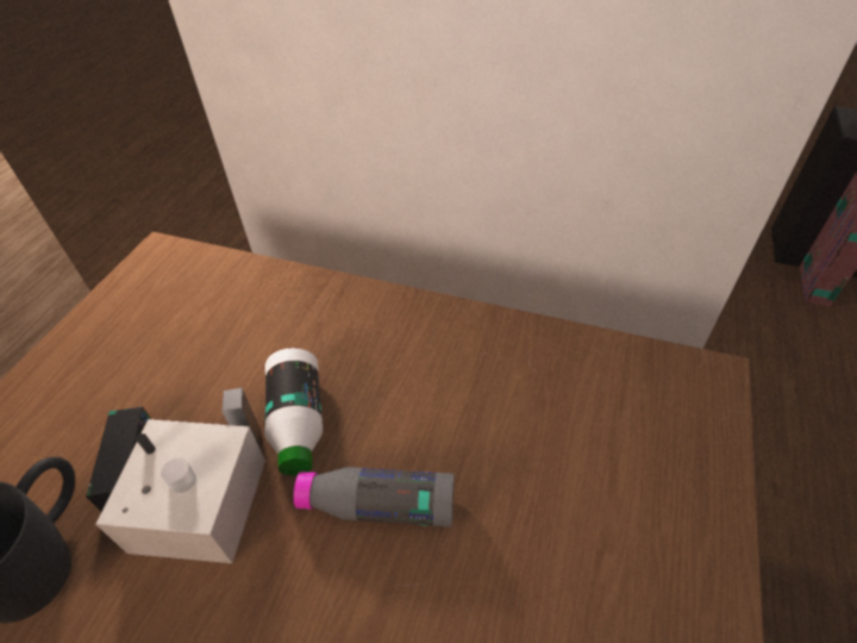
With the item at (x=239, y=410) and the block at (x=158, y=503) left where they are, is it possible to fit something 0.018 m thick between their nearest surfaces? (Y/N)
N
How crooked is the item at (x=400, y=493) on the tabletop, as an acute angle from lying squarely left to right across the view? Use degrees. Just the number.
5
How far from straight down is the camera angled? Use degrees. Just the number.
43
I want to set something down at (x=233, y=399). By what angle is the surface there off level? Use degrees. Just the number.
0
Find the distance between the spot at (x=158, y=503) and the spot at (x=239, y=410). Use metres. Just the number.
0.096
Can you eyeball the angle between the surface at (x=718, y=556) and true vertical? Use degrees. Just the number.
90
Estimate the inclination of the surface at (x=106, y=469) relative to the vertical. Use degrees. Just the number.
90
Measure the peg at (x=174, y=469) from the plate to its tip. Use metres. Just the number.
0.019
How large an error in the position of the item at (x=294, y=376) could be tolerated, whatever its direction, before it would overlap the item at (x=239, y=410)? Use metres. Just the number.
0.012
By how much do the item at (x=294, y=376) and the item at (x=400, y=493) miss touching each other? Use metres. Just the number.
0.006
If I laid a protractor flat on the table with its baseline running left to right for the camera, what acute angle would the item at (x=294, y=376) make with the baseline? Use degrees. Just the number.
79
